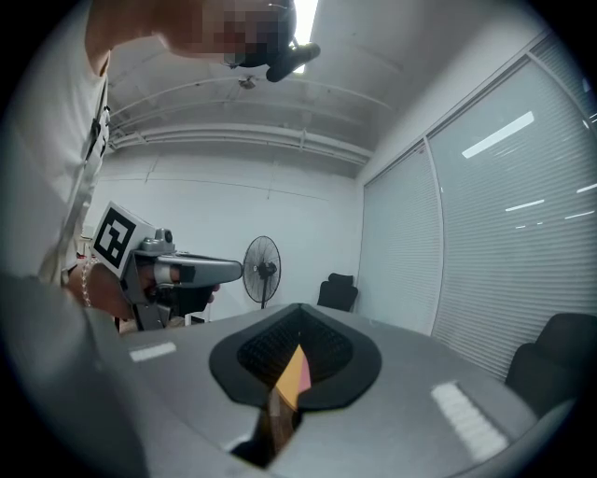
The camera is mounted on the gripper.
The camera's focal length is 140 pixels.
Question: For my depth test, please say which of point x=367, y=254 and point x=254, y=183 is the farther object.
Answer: Point x=254, y=183

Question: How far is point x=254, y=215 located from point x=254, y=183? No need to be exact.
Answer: Around 0.5 m

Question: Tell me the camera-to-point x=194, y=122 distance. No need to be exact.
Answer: Around 1.8 m

